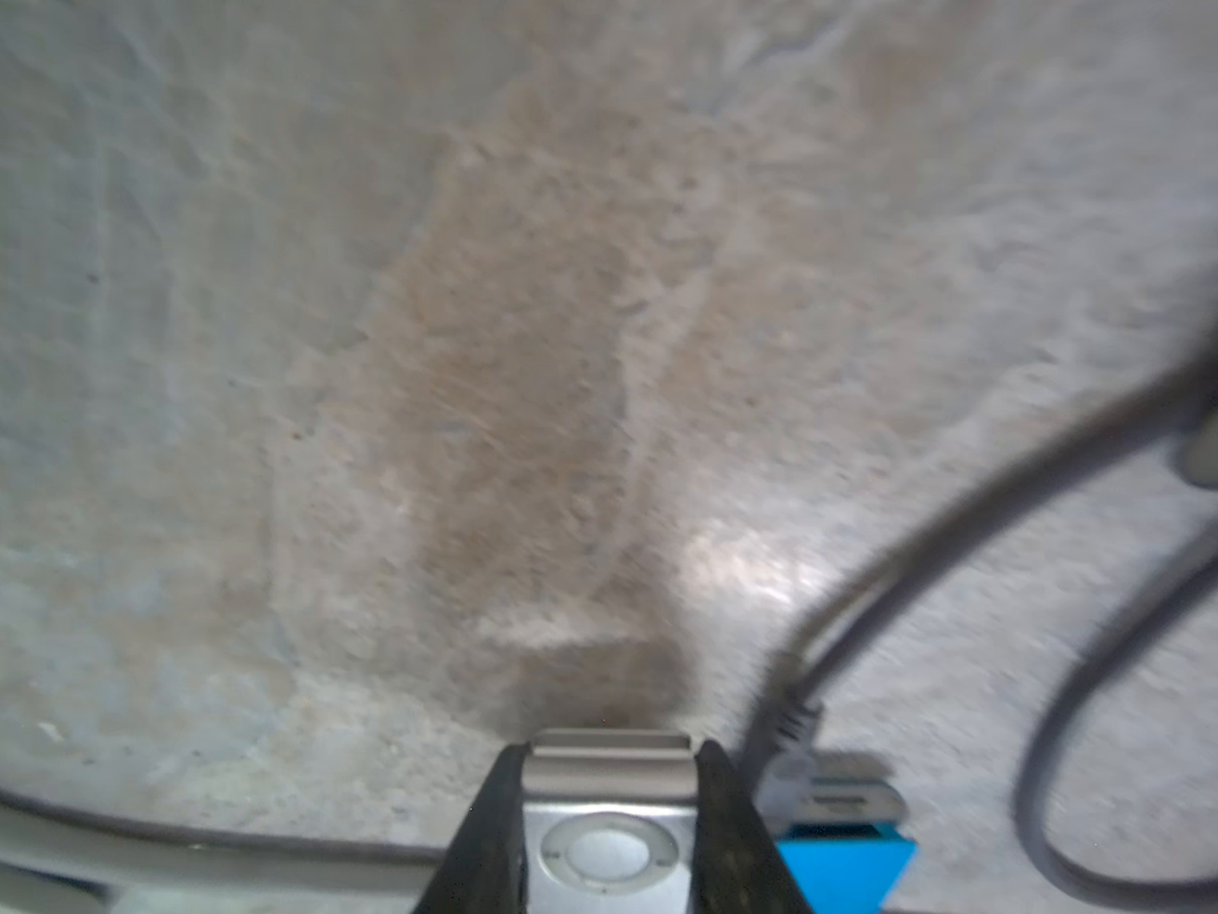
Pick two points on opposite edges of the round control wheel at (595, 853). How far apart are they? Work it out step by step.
True size ≈ 2.0 cm
Edge pixels: (540, 853), (677, 853)
Size in the image = 677 − 540 = 137 px
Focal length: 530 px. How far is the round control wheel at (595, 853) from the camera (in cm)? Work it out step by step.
Distance from the camera = focal length × true size / size in the image = 530 × 2.0 / 137 = 7.7 cm
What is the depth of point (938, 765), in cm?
11.5
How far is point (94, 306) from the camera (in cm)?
6.2
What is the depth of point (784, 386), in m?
0.073
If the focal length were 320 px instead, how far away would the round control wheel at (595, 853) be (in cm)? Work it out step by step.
Distance from the camera = focal length × true size / size in the image = 320 × 2.0 / 137 = 4.7 cm
